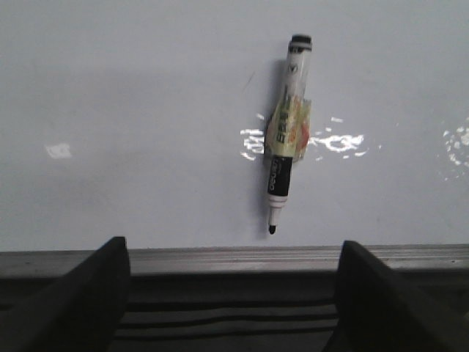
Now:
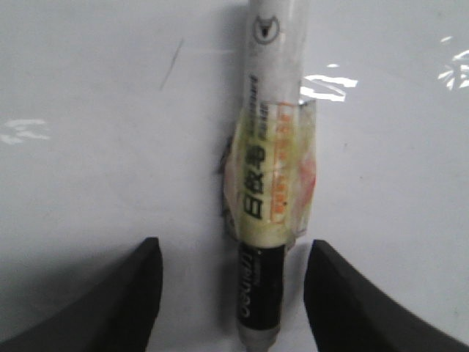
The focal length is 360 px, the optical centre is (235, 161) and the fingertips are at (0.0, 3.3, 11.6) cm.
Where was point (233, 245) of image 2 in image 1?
[269, 160]
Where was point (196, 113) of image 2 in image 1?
[256, 103]
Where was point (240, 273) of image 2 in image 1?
[271, 169]
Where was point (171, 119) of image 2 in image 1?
[245, 105]
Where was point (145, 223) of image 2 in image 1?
[227, 152]
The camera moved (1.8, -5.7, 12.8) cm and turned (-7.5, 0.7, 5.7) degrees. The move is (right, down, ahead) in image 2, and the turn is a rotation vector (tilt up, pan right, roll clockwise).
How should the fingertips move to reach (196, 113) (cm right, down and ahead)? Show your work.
In image 1: (256, 103)
Lens distortion: small
With the camera's turn undone = (256, 103) rotated by (7.5, -0.7, -5.7) degrees = (244, 52)
Shift in y = 52 - 113 = -61 px
Pixels from centre = 52 - 161 = -109 px
Depth = (focal length * move down - pixels from centre * move ahead) / shift = (360 * (-5.7) - (-109) * 12.8) / (-61) = (-2052 - (-1395.2)) / (-61) = -656.8 / (-61) = 10.8 cm
Right of the camera = (x - centre x) * depth / focal length = (196 - 235) * 10.8 / 360 = -1.2 cm
Down from the camera = (y - centre y) * depth / focal length = (113 - 161) * 10.8 / 360 = -1.4 cm
From the fingertips = (right, down, depth) - fingertips = (-1.2, -1.4, 10.8) - (0.0, 3.3, 11.6) = (-1.2, -4.7, -0.8) cm
Between the fingers? no
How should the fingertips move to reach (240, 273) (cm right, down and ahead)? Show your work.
In image 1: (271, 169)
Lens distortion: small
With the camera's turn undone = (271, 169) rotated by (7.5, -0.7, -5.7) degrees = (265, 118)
Shift in y = 118 - 273 = -155 px
Pixels from centre = 118 - 161 = -43 px
Depth = (focal length * move down - pixels from centre * move ahead) / shift = (360 * (-5.7) - (-43) * 12.8) / (-155) = (-2052 - (-550.4)) / (-155) = -1501.6 / (-155) = 9.7 cm
Right of the camera = (x - centre x) * depth / focal length = (240 - 235) * 9.7 / 360 = 0.1 cm
Down from the camera = (y - centre y) * depth / focal length = (273 - 161) * 9.7 / 360 = 3.0 cm
From the fingertips = (right, down, depth) - fingertips = (0.1, 3.0, 9.7) - (0.0, 3.3, 11.6) = (0.1, -0.3, -1.9) cm
Between the fingers? yes
